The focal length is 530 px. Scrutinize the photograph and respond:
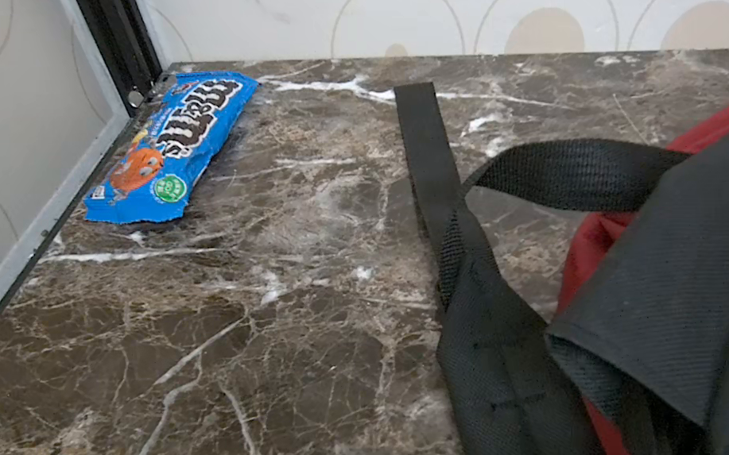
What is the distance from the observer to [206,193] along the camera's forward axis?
0.314 m

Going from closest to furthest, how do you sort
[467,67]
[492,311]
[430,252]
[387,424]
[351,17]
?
1. [387,424]
2. [492,311]
3. [430,252]
4. [467,67]
5. [351,17]

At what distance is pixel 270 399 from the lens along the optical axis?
0.685ft

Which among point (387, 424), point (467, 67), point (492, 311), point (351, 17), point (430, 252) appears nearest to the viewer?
point (387, 424)

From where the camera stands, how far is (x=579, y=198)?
0.701 feet

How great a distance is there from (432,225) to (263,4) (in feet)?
0.823

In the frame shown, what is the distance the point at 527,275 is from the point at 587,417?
7.6cm

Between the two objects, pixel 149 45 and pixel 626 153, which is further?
pixel 149 45

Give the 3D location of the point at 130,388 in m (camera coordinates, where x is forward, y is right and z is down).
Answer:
(0.221, -0.098, 0.064)

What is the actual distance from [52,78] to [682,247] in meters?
0.404

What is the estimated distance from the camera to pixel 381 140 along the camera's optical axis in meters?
0.332

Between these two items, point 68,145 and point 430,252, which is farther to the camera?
point 68,145

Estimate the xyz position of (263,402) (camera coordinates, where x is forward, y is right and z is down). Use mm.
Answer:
(208, -40, 67)

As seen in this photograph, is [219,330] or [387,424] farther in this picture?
[219,330]

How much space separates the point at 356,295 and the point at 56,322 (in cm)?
14.2

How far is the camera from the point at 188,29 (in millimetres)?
454

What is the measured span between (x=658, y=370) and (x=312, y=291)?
0.512ft

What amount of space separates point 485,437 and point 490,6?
1.067 feet

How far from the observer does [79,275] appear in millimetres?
276

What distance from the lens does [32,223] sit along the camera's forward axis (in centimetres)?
36.7

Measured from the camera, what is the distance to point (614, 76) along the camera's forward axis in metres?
0.355

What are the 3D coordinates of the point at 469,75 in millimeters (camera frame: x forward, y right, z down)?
(375, 72, -93)

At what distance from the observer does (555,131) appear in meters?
0.319
